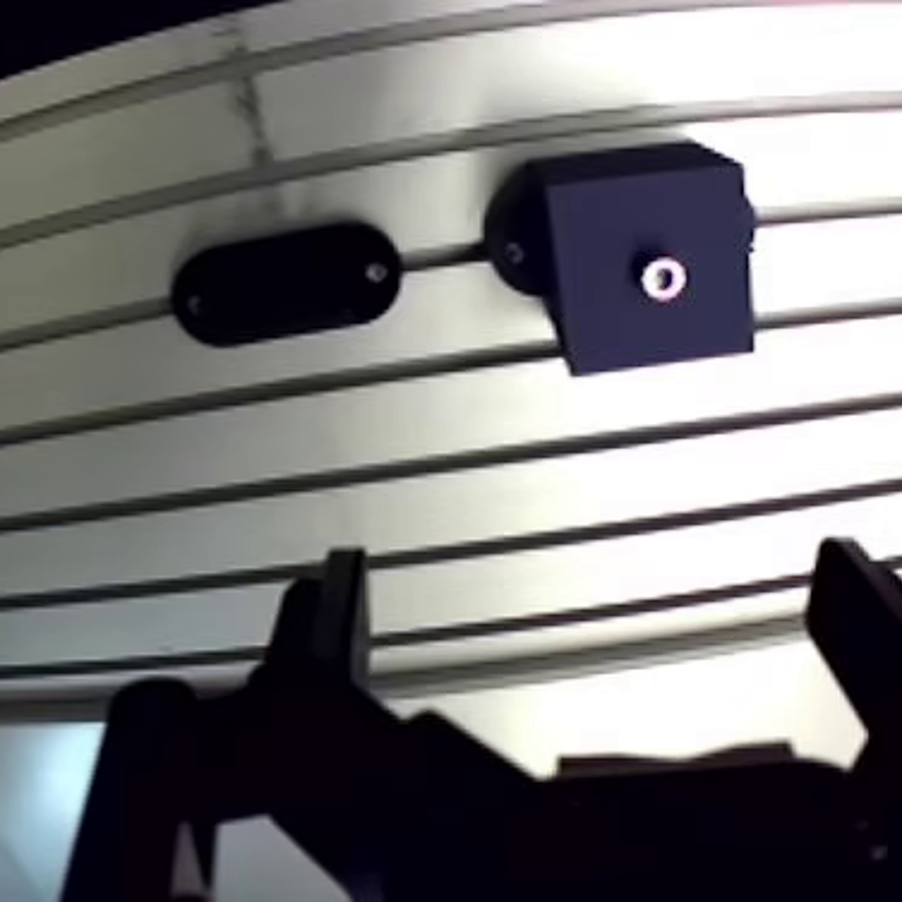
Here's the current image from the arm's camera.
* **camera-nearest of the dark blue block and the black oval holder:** dark blue block
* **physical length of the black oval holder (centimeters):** 10.7
